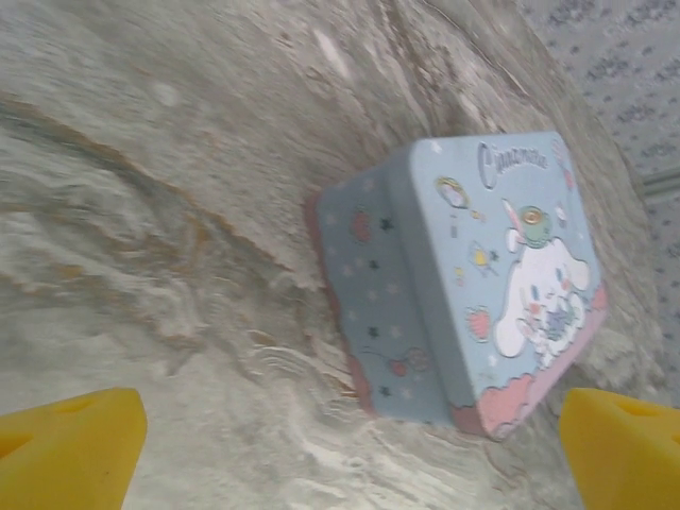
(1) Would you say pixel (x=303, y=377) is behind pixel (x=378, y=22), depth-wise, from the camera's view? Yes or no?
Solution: no
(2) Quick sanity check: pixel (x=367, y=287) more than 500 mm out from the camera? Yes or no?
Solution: no
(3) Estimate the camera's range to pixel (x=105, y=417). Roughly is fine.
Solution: Looks like 80 mm.
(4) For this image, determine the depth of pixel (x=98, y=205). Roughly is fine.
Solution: Roughly 154 mm from the viewpoint.
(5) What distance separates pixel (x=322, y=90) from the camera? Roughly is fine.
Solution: About 241 mm.
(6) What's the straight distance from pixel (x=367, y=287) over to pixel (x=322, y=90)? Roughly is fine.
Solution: That's roughly 122 mm.
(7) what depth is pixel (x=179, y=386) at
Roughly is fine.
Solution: That's 161 mm.
